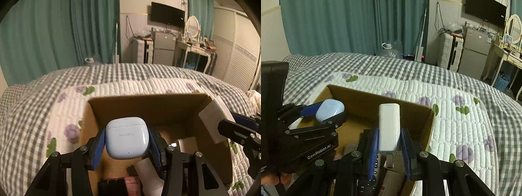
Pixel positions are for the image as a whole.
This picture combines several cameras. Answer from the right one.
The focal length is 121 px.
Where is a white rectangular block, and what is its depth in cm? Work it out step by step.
Pixel: (389, 127)
Opposite edges: (378, 127), (400, 127)
Apparent size = 400 − 378 = 22 px
Physical size ≈ 2.2 cm
Depth = focal length × physical size / apparent size = 121 × 2.2 / 22 = 12.1 cm
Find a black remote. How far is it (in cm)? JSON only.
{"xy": [368, 183], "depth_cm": 18.9}
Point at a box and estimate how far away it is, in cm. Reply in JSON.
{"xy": [382, 95], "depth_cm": 20.4}
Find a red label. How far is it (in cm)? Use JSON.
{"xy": [392, 185], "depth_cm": 17.7}
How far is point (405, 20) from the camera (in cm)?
166.5
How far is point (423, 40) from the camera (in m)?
1.782
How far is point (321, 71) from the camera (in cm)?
40.6
